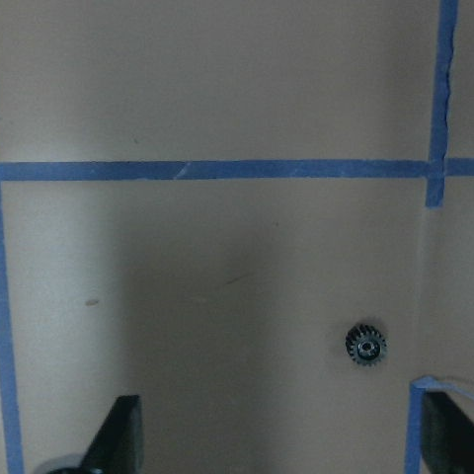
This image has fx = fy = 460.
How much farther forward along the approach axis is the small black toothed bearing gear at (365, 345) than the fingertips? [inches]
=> approx. 4.2 inches
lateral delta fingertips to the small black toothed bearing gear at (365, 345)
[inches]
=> 2.3 inches to the right
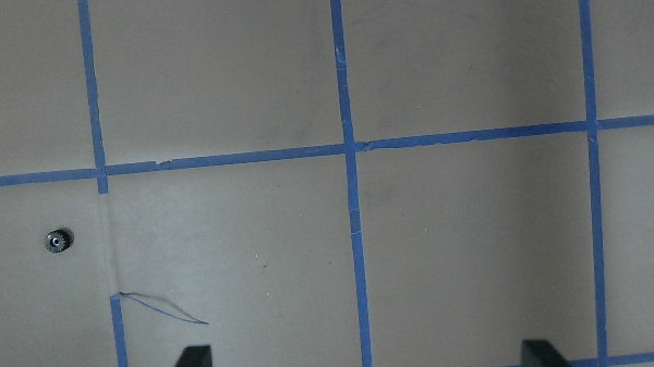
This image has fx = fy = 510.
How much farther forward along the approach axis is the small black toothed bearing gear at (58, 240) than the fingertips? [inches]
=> approx. 13.3 inches
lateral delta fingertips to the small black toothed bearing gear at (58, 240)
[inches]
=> 11.0 inches to the left
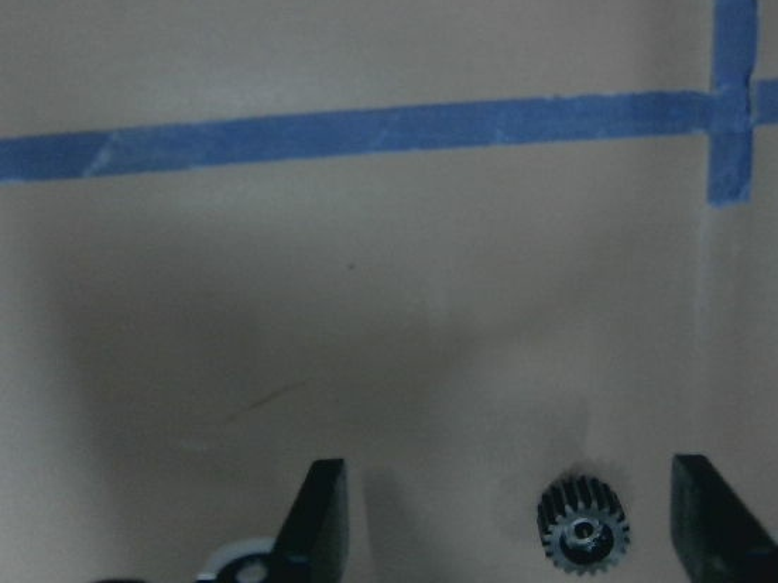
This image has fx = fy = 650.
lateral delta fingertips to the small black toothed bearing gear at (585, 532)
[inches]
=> 0.8 inches to the right
